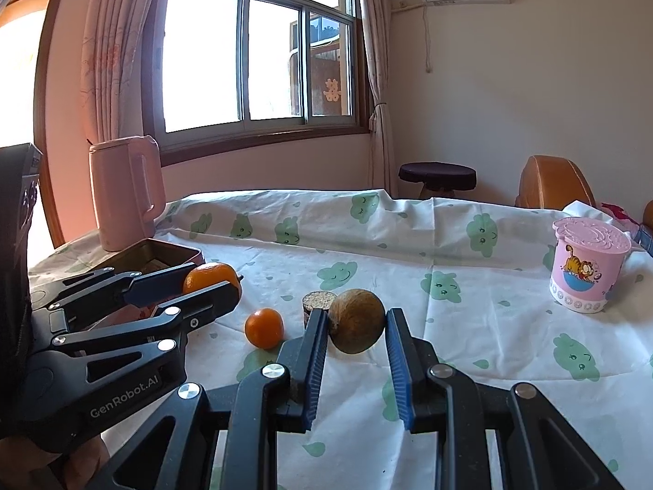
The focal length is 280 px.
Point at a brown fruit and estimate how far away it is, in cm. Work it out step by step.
Location: (356, 313)
Opposite edges: (356, 288), (357, 352)
Span in the image = √((357 − 356)² + (352 − 288)²) = 64 px
Actual span ≈ 2.8 cm
Distance from the camera = focal length × actual span ÷ span in the image = 280 × 2.8 ÷ 64 = 12.2 cm
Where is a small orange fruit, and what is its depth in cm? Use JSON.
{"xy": [264, 326], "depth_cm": 21.7}
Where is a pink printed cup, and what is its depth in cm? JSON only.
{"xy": [592, 249], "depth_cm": 20.5}
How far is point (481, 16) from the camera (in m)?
1.621
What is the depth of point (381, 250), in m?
0.381
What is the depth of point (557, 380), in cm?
16.5
